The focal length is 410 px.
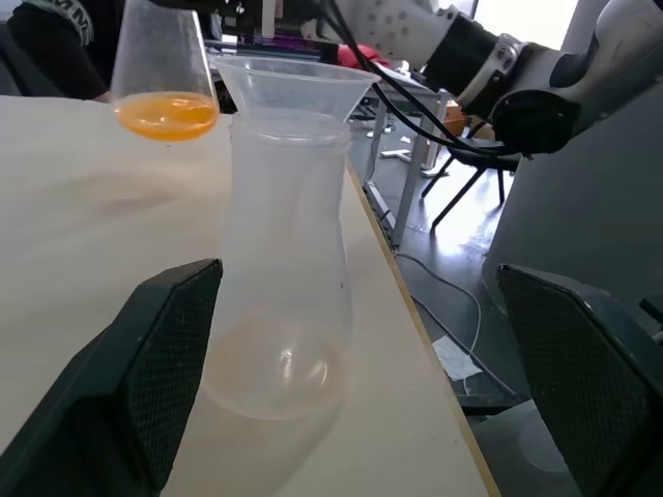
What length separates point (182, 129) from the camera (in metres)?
0.31

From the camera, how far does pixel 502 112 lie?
0.32 m

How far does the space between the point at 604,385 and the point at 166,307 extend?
0.07 m

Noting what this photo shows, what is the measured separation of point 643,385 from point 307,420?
148 mm

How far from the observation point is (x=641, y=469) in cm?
6.0

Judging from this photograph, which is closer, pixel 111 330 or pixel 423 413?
pixel 111 330

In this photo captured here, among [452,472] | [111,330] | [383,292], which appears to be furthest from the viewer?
[383,292]

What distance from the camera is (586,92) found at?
0.945 feet

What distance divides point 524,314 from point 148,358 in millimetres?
76

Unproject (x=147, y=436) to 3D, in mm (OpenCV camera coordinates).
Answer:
(-28, 28, 62)

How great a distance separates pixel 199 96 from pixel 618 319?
1.016ft

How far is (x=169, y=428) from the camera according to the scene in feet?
0.23

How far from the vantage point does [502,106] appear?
31.5cm

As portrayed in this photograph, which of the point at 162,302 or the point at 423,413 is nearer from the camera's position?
the point at 162,302

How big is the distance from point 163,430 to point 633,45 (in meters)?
0.34

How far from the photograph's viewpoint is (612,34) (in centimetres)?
27.1

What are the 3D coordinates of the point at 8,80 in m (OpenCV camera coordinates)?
(-0.751, -0.401, 0.935)

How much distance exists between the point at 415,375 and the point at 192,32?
0.28 m

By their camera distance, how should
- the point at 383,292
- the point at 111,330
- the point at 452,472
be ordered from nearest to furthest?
the point at 111,330 < the point at 452,472 < the point at 383,292

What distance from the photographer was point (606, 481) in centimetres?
6.5

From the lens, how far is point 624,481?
0.204 feet

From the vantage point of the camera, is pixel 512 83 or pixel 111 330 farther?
pixel 512 83

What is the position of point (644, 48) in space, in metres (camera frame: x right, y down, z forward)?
(0.203, -0.133, 0.262)
